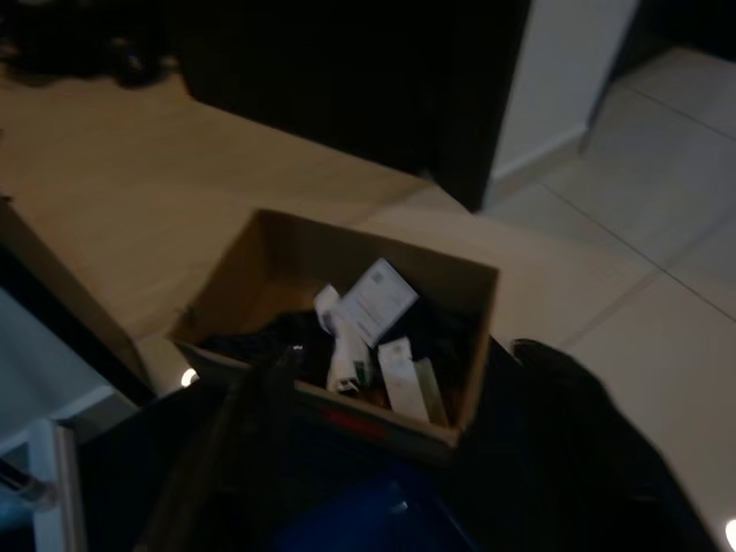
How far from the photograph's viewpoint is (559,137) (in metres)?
0.99

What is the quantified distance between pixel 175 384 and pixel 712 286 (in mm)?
965

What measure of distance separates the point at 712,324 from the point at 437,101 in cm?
64.0

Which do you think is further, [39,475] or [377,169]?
[377,169]

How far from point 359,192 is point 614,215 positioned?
53.9cm

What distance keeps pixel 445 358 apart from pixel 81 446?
1.788 feet

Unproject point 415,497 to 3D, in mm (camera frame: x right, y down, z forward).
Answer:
(68, 299, 633)

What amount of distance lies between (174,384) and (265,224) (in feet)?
0.96

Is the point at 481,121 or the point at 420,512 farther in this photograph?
the point at 481,121

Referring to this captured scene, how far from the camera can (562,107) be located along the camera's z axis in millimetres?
918

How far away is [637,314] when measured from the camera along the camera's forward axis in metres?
0.82

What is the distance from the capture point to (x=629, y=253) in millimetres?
905

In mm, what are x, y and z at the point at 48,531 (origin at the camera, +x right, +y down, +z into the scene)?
(-370, 297, 548)

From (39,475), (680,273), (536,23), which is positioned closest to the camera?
(39,475)

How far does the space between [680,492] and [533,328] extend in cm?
76.5

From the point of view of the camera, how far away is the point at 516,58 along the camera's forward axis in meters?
0.74

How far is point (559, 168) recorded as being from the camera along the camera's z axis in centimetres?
105.7

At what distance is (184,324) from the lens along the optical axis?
625 millimetres

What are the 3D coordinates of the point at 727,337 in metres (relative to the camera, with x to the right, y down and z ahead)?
(0.624, 0.103, 0.797)

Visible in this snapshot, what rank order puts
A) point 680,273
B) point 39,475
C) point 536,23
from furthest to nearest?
point 680,273
point 536,23
point 39,475

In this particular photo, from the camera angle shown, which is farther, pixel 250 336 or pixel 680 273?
pixel 680 273

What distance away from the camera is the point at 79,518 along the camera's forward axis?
0.57m

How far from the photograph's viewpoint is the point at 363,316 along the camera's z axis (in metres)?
0.72
